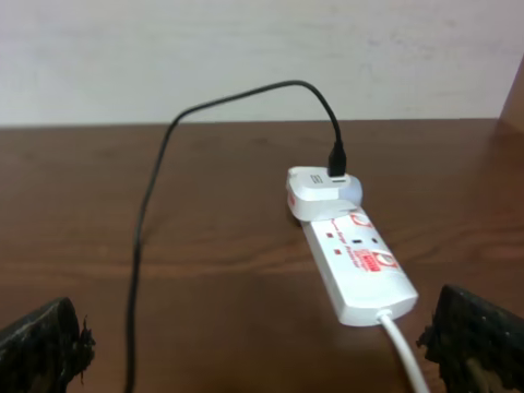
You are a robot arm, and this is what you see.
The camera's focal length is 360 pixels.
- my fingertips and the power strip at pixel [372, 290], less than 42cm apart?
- yes
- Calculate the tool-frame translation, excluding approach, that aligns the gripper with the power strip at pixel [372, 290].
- right by 9.7cm, then down by 11.0cm
